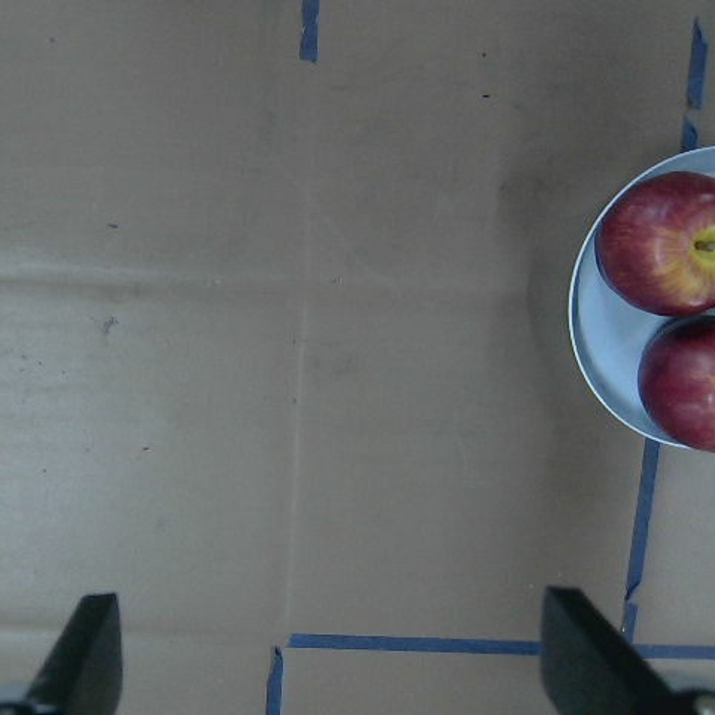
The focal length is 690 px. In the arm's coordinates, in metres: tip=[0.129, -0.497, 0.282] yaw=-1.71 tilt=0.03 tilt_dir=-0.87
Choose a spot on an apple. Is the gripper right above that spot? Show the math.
Apple: at (671, 245)
Where the gripper would land: (288, 415)
Offset right in the picture ≈ 0.201 m
Offset up in the picture ≈ 0.097 m
Picture right, in the arm's axes = (cos(yaw), sin(yaw)) = (cos(-1.71), sin(-1.71)) = (-0.139, -0.990)
Picture up, in the arm's axes = (-sin(yaw), cos(yaw)) = (0.990, -0.139)
Move = offset right × picture right + offset up × picture up = 0.201 × (-0.139, -0.990) + 0.097 × (0.990, -0.139) = (0.068, -0.212) m
New position = tip + move = (0.129, -0.497) + (0.068, -0.212) = (0.197, -0.709) m
Length of the move = √(0.068² + (-0.212)²) = 0.223 m
Lined up (within 0.02 m)? 0.223 ≥ 0.02, so no
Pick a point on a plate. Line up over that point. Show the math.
Plate: at (611, 334)
Where the gripper would land: (288, 415)
Offset right in the picture ≈ 0.202 m
Offset up in the picture ≈ 0.048 m
Picture right, in the arm's axes = (cos(yaw), sin(yaw)) = (cos(-1.71), sin(-1.71)) = (-0.139, -0.990)
Picture up, in the arm's axes = (-sin(yaw), cos(yaw)) = (0.990, -0.139)
Move = offset right × picture right + offset up × picture up = 0.202 × (-0.139, -0.990) + 0.048 × (0.990, -0.139) = (0.019, -0.207) m
New position = tip + move = (0.129, -0.497) + (0.019, -0.207) = (0.148, -0.704) m
Length of the move = √(0.019² + (-0.207)²) = 0.208 m
Already lined up (within 0.02 m)? 0.208 ≥ 0.02, so no
